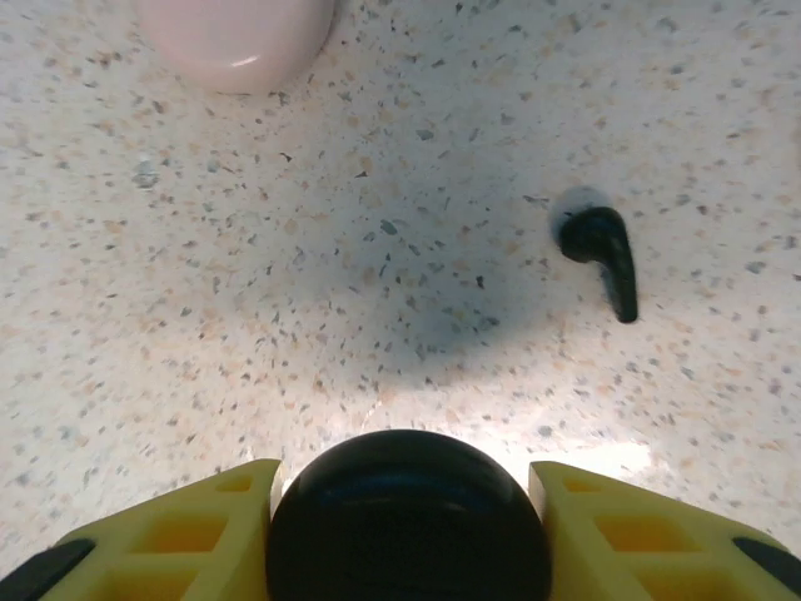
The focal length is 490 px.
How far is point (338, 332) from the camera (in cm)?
14.4
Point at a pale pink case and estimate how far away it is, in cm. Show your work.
Position in the image: (239, 38)
Opposite edges: (155, 47), (322, 47)
Apparent span = 322 - 155 = 167 px
Actual span ~ 4.0 cm
Depth = focal length * actual span / apparent span = 490 * 4.0 / 167 = 11.7 cm
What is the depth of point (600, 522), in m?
0.07
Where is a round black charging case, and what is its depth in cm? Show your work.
Position in the image: (409, 527)
Opposite edges: (275, 515), (536, 515)
Apparent span = 536 - 275 = 261 px
Actual span ~ 4.1 cm
Depth = focal length * actual span / apparent span = 490 * 4.1 / 261 = 7.7 cm
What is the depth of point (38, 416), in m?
0.16
